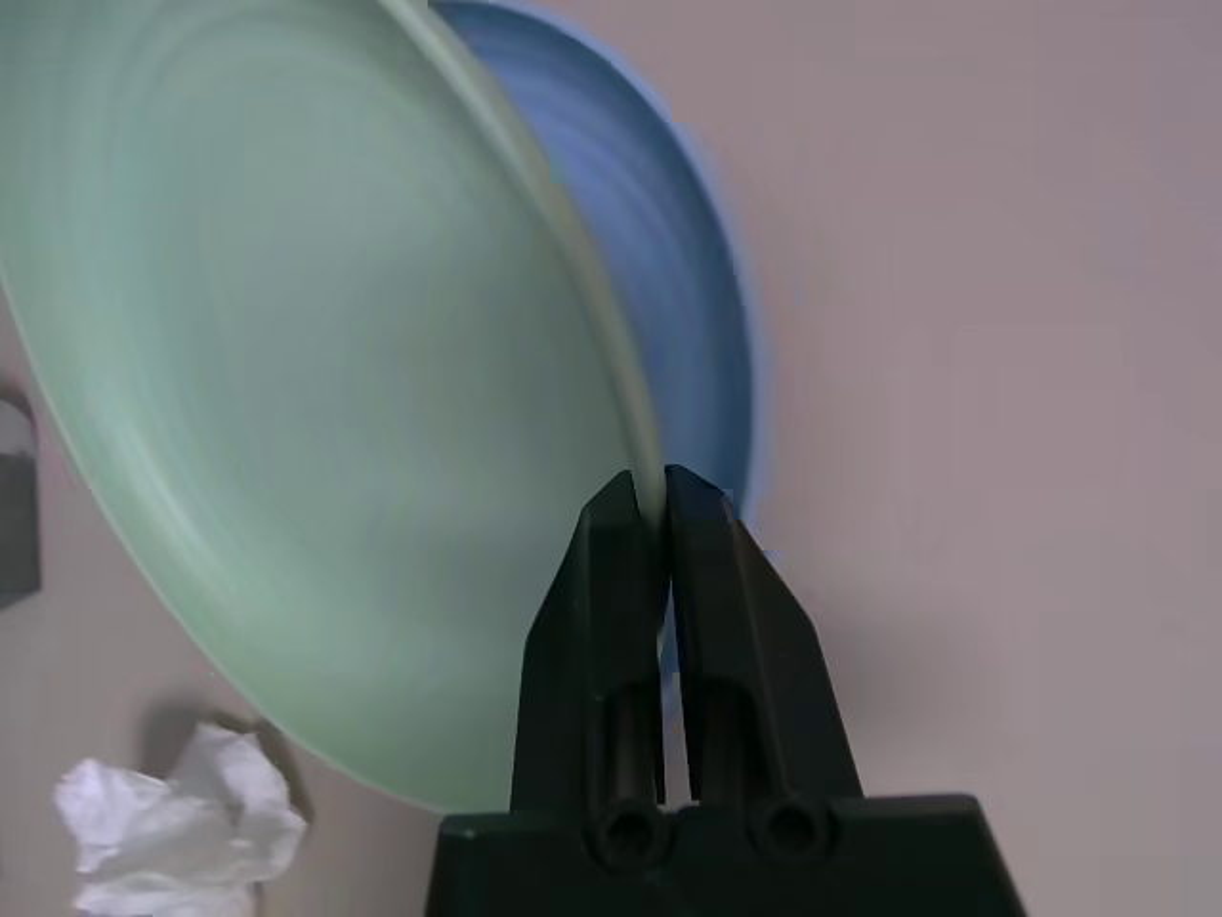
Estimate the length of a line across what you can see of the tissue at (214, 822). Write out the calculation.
Physical size ~ 6.0 cm
Opposite edges: (78, 848), (290, 808)
Apparent size = sqrt((290 - 78)**2 + (848 - 808)**2) = 216 px
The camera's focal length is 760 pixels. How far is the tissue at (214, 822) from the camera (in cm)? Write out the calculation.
Depth = focal length * physical size / apparent size = 760 * 6.0 / 216 = 21.1 cm
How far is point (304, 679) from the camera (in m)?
0.183
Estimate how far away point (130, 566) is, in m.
0.268
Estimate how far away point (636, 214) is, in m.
0.216
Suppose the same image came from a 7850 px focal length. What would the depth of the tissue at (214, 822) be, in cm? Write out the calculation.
Depth = focal length * physical size / apparent size = 7850 * 6.0 / 216 = 218.1 cm
